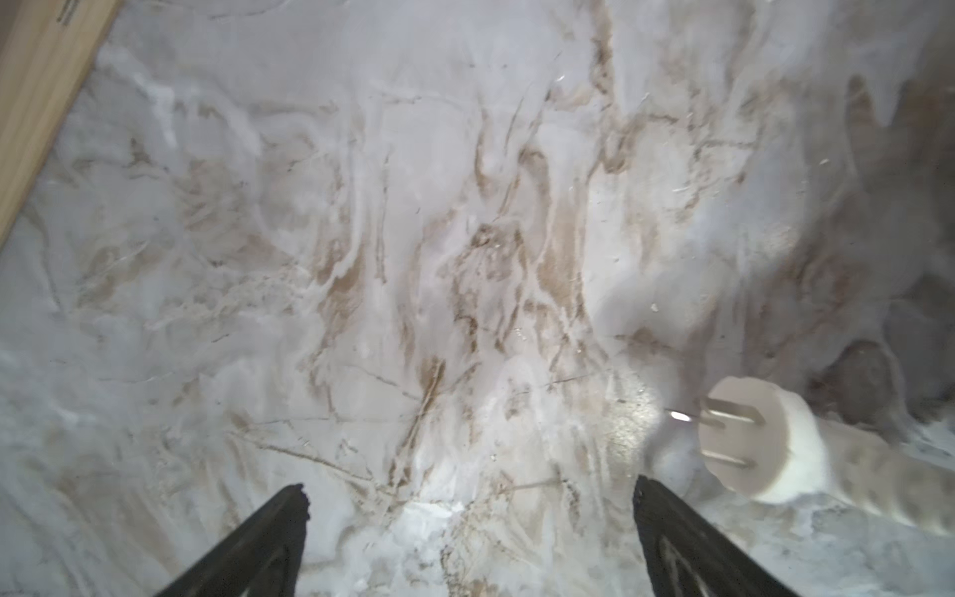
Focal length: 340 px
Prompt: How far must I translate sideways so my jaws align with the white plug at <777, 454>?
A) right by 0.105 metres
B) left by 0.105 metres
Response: A) right by 0.105 metres

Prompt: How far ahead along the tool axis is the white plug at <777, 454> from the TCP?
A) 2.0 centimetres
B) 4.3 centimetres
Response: A) 2.0 centimetres

